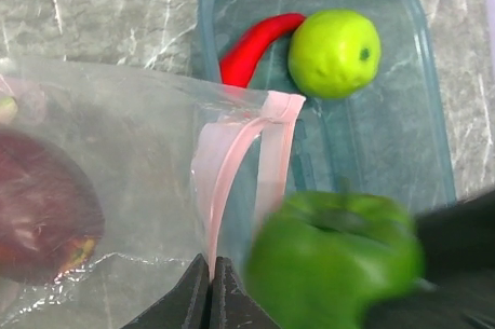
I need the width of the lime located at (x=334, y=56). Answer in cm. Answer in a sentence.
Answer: Side to side, the width of the lime located at (x=334, y=56) is about 7.9cm.
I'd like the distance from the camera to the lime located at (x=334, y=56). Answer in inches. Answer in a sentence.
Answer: Measured from the camera, the lime located at (x=334, y=56) is 13.7in away.
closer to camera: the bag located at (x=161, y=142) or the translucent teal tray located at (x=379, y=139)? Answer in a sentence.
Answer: Measured from the camera, the closer of the bag located at (x=161, y=142) and the translucent teal tray located at (x=379, y=139) is the bag.
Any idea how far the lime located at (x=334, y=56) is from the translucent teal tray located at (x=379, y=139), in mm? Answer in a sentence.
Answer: Going straight from the lime located at (x=334, y=56) to the translucent teal tray located at (x=379, y=139) covers 155mm.
